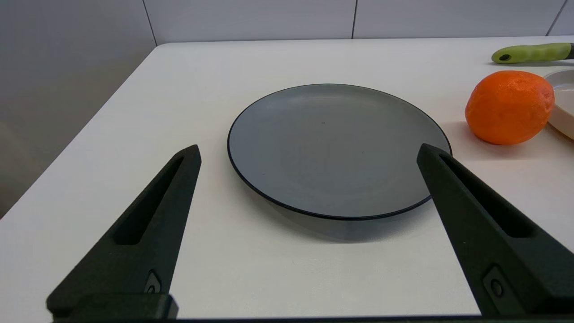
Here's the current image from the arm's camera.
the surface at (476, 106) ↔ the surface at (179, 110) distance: 35.3 cm.
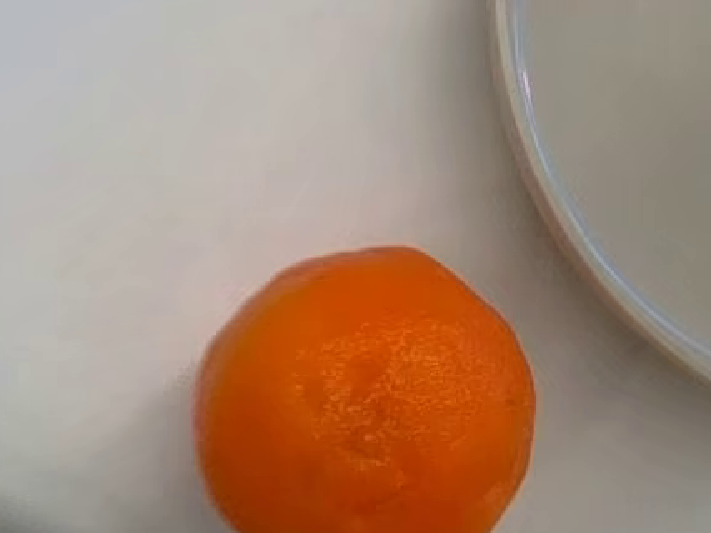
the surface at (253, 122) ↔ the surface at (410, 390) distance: 10.1 cm.
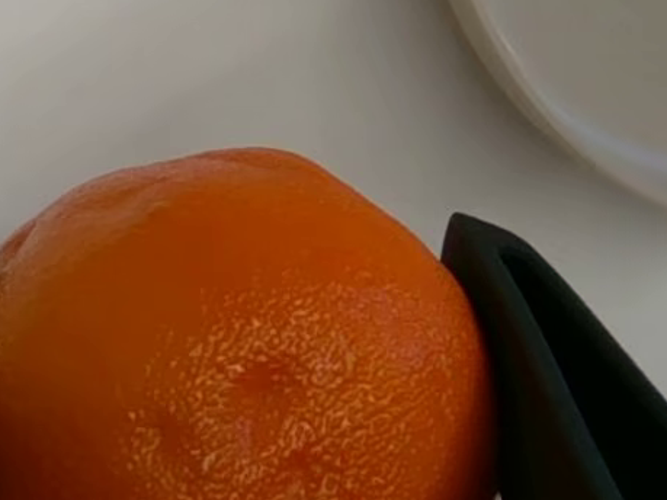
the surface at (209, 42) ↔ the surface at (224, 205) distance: 14.4 cm.
